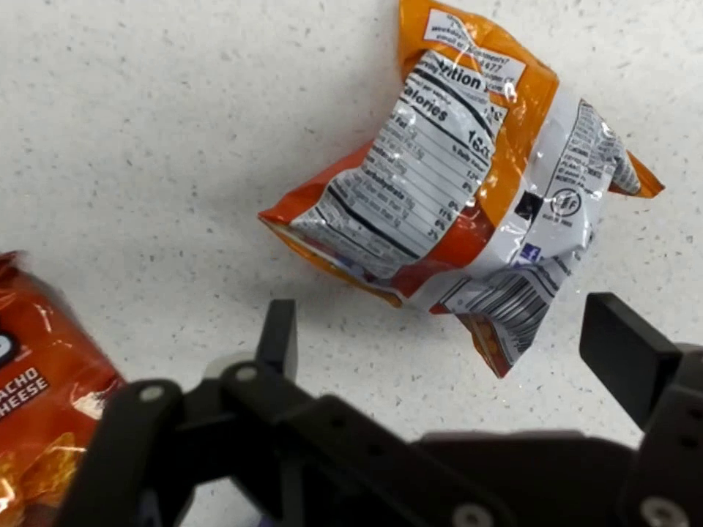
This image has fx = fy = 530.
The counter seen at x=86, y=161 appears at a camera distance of 22.0 cm.
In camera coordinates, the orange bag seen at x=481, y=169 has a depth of 17.4 cm.
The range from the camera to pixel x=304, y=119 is 21.6 cm.
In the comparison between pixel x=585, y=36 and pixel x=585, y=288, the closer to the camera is pixel x=585, y=36.
